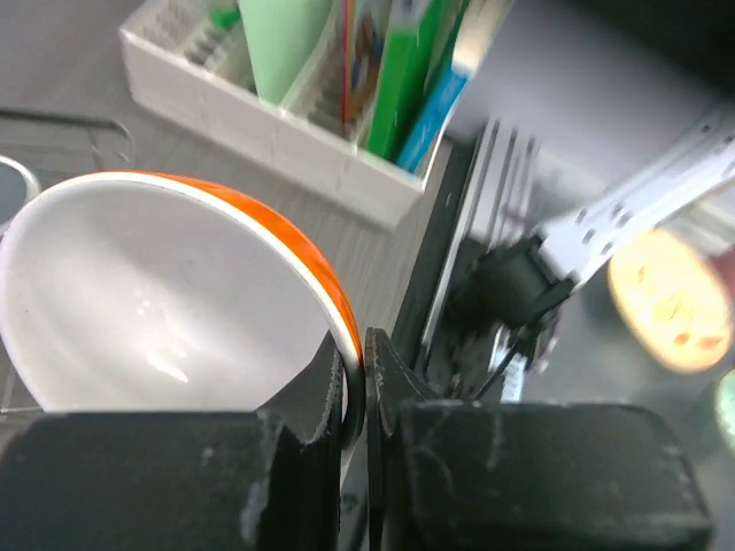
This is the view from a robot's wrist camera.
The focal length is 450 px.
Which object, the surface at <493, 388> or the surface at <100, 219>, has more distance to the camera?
the surface at <493, 388>
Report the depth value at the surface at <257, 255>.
6.0 in
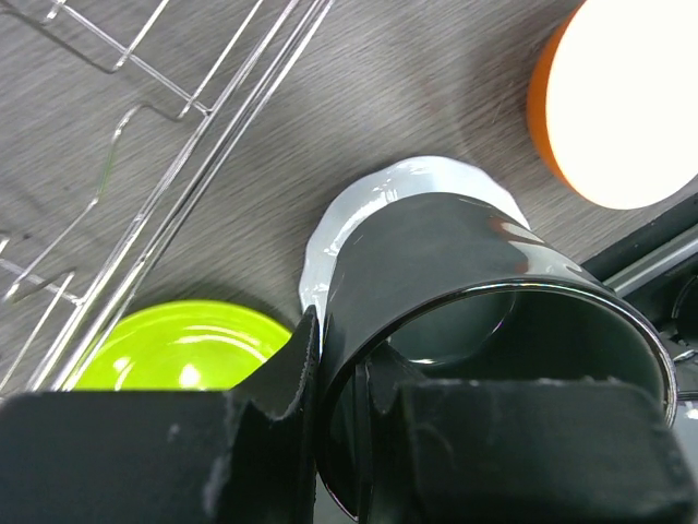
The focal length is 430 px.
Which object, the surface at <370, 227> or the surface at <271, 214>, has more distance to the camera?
the surface at <271, 214>
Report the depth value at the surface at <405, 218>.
5.8 in
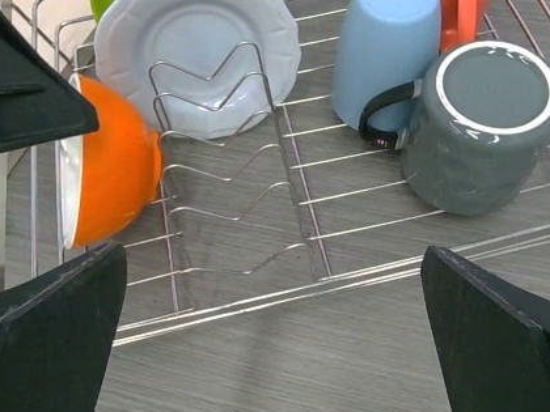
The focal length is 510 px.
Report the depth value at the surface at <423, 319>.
14.1 in
